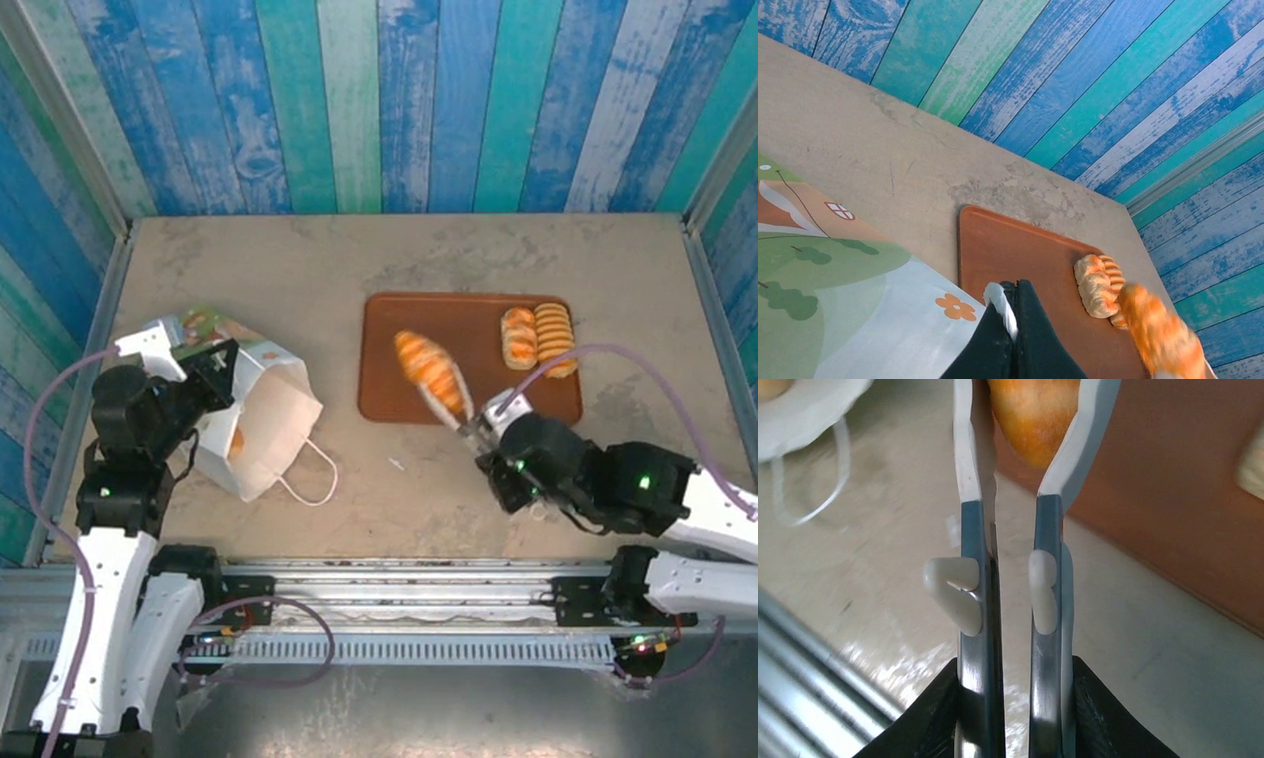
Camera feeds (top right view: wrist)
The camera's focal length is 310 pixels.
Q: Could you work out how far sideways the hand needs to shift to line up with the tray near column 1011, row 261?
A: Left 0.004 m
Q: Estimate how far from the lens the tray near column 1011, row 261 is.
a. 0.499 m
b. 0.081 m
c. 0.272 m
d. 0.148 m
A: a. 0.499 m
